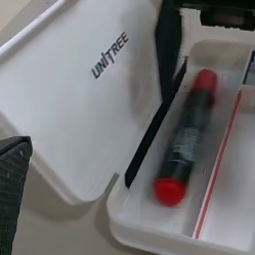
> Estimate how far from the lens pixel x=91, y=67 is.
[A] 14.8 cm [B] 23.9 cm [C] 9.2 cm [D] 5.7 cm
[B] 23.9 cm
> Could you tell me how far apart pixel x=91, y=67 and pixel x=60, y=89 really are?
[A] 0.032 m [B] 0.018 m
[A] 0.032 m
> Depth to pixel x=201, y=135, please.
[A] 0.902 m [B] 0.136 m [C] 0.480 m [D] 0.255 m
[D] 0.255 m
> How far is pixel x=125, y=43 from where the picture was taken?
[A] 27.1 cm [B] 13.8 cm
[A] 27.1 cm
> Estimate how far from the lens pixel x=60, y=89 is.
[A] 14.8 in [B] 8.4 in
[B] 8.4 in
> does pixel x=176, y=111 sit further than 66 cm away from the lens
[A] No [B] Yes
[A] No
